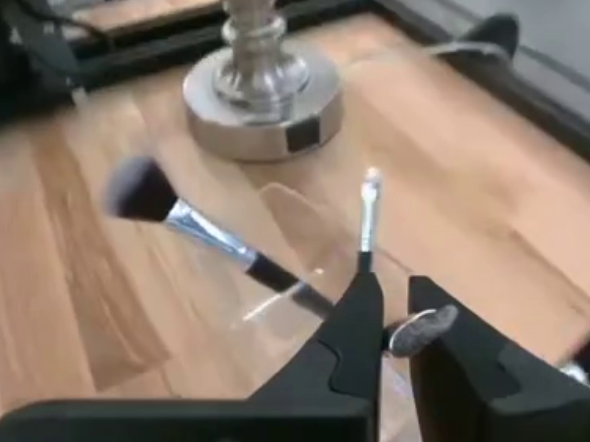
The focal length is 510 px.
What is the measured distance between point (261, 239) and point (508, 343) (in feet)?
0.872

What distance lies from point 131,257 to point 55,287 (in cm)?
4.5

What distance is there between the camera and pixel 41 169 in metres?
0.395

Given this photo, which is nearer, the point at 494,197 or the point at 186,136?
the point at 494,197

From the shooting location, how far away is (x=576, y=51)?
2042 mm

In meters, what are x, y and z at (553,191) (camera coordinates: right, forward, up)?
(0.181, 0.341, 0.021)

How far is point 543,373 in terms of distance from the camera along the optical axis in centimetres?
6.2

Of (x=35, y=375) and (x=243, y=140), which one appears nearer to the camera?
(x=35, y=375)

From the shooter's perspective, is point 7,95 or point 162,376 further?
point 7,95

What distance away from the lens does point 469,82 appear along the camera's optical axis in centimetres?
43.7

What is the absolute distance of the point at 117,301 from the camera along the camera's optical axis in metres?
0.309

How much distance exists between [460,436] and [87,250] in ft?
1.021

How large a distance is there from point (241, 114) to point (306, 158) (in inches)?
2.24

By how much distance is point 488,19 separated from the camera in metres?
0.442

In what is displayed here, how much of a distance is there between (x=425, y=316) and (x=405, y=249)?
0.240 meters

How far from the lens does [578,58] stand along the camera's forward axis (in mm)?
2004

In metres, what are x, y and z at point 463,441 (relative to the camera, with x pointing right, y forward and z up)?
(0.022, 0.065, -0.029)

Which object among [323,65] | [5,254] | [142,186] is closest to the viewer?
[142,186]

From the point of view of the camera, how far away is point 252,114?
0.372 m

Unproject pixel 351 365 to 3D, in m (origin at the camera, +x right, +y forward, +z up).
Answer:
(0.008, 0.067, -0.019)

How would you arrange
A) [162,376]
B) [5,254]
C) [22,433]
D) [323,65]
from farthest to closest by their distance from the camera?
[323,65] > [5,254] > [162,376] > [22,433]

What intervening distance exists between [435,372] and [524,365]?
15 mm

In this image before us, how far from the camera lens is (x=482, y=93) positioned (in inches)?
16.74
